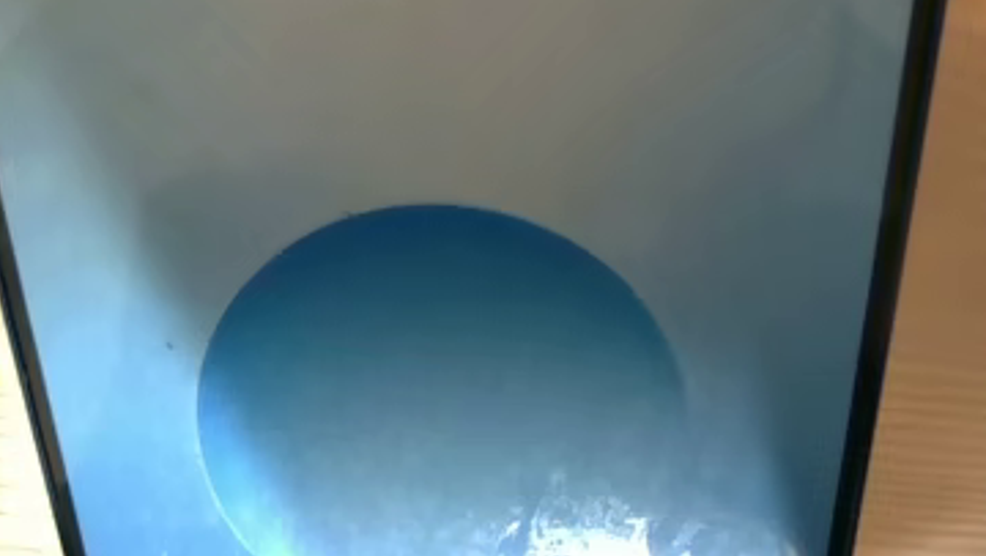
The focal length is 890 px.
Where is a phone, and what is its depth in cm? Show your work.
Location: (442, 94)
Edges: (5, 317), (890, 306)
Size in the image = √((890 - 5)² + (317 - 306)²) = 885 px
Physical size ≈ 8.0 cm
Depth = focal length × physical size / size in the image = 890 × 8.0 / 885 = 8.0 cm
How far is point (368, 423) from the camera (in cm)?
8.4
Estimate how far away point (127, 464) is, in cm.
8.6
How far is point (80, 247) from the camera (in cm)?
7.9
